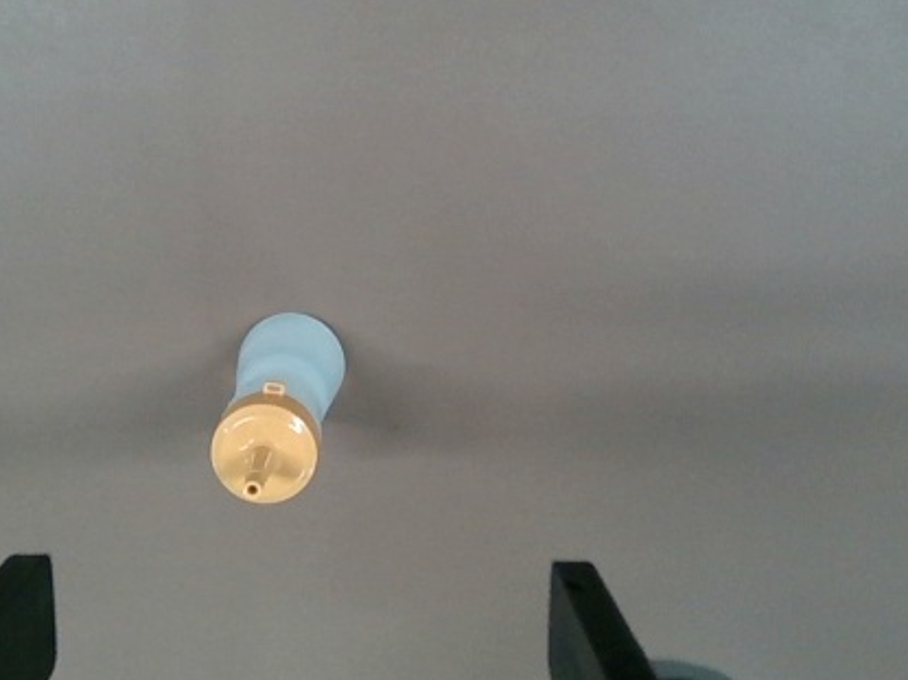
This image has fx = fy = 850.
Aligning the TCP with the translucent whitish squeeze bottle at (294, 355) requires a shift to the left.
